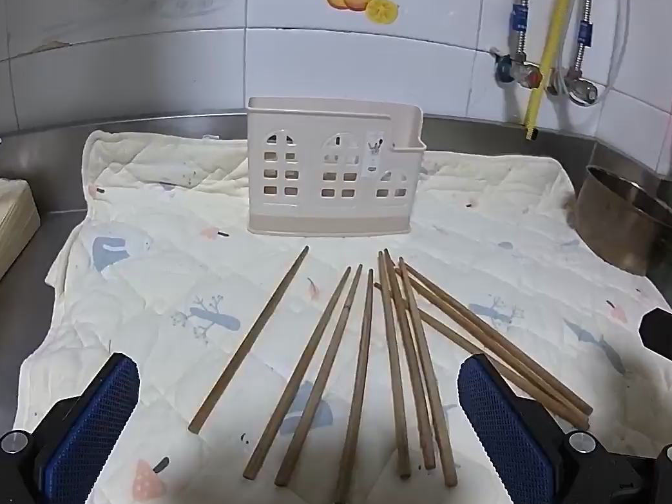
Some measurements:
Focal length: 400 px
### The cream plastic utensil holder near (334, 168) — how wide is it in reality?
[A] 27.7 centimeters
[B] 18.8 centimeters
B

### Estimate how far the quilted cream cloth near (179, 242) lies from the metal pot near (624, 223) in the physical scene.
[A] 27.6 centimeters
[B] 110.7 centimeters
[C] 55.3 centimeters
C

